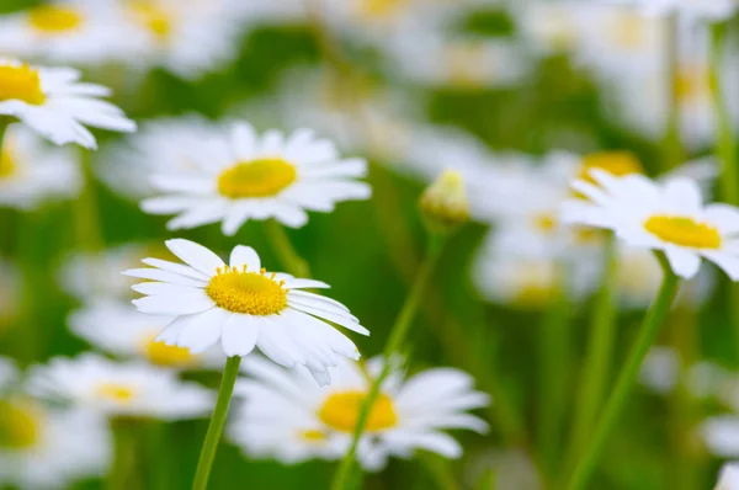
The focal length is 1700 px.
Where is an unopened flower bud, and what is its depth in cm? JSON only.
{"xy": [445, 203], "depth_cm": 28.4}
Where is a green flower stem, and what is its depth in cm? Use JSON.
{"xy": [597, 352], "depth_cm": 33.0}
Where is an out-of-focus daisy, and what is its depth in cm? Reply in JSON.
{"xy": [338, 408], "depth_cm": 28.9}
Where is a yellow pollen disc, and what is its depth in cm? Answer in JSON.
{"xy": [246, 292], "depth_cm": 24.4}
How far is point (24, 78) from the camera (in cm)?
28.3
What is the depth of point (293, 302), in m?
0.25
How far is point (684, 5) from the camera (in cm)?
34.5
